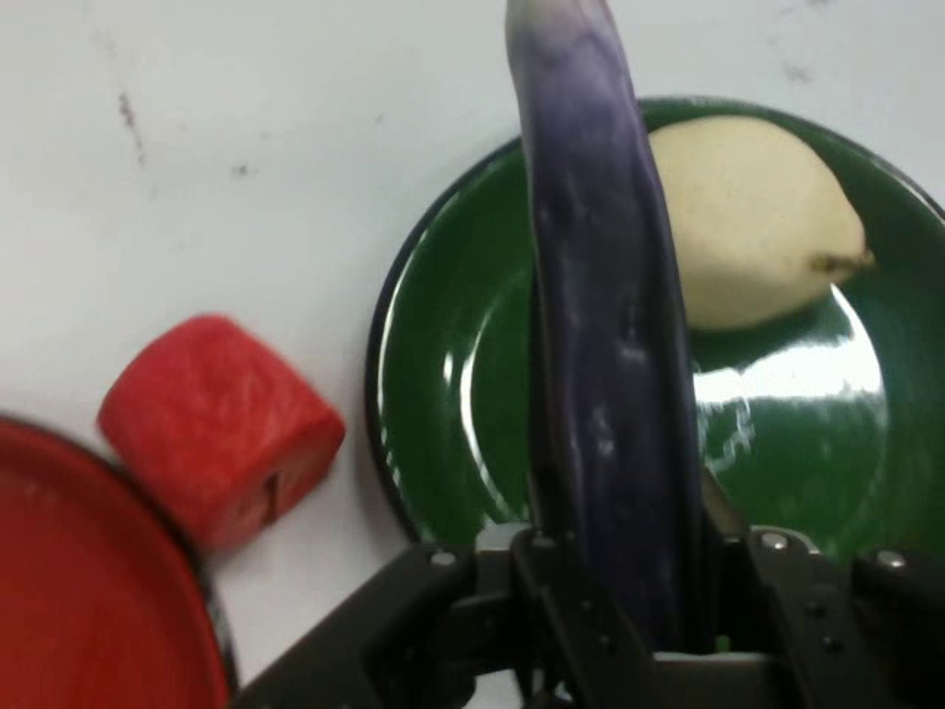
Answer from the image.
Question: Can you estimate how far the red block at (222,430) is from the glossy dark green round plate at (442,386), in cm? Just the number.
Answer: 8.2

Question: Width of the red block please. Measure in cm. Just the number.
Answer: 7.5

